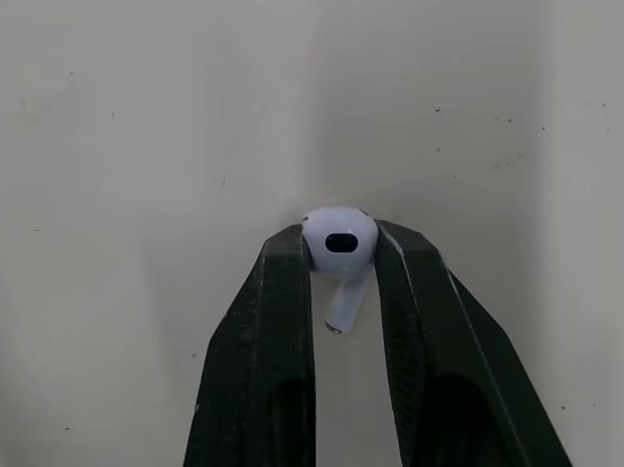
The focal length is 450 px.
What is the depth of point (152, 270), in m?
0.114
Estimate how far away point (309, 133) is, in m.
0.106
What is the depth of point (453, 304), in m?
0.069
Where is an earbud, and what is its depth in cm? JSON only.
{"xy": [339, 235], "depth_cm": 9.4}
